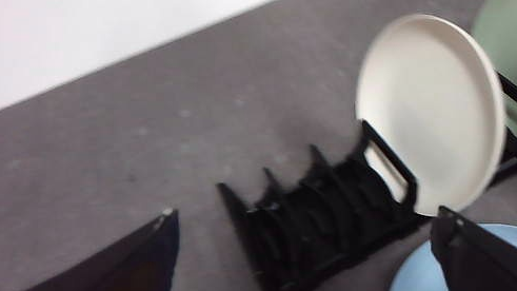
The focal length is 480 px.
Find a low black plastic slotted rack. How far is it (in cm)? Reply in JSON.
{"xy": [302, 234], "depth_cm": 51.2}
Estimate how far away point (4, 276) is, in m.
0.564
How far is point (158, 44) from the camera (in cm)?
83.2
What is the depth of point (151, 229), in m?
0.115
